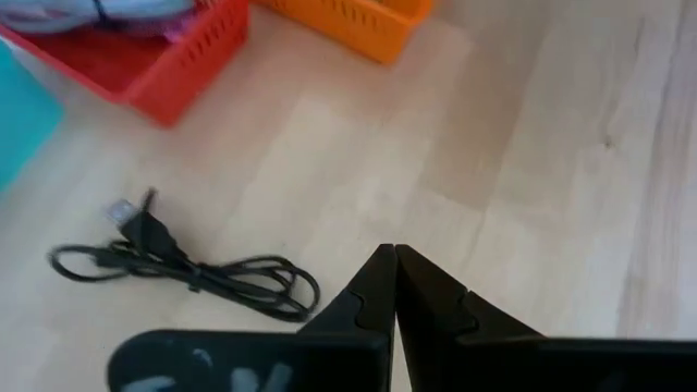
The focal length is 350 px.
What depth does the camera see the table at pixel (392, 201) at? A rough figure will do. Reply in plain English.

As far as I can tell, the table at pixel (392, 201) is 22 centimetres from the camera.

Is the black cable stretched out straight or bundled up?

Bundled up

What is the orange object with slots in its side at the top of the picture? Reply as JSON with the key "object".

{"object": "plastic basket"}

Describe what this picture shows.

A black gripper is above a light wooden surface with a coiled black USB cable, a red basket holding bundled cords, an orange basket and part of a turquoise object.

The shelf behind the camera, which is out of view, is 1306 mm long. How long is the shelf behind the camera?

1306 mm

